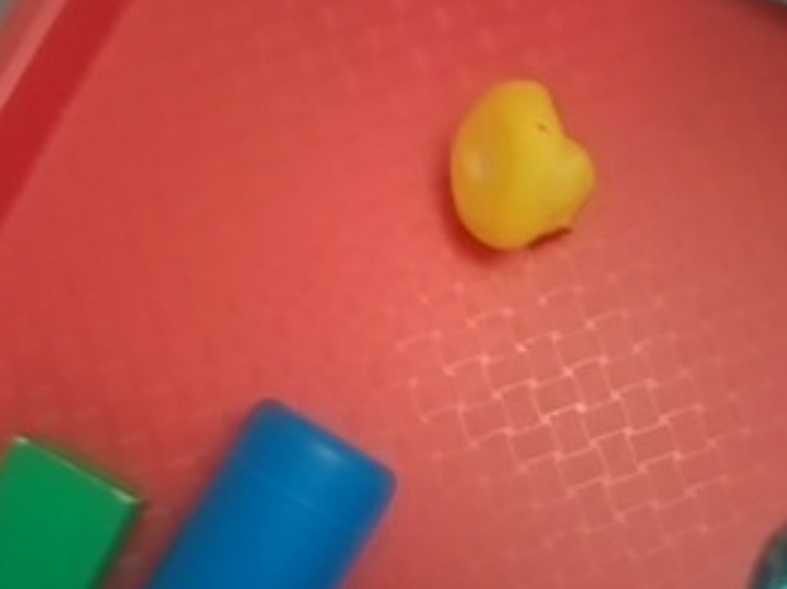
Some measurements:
Query: Could you tell me whether the yellow duck would fit into a gap 6 cm wide?
Result: yes
Query: please estimate depth for the yellow duck
[cm]
Result: roughly 19.7 cm
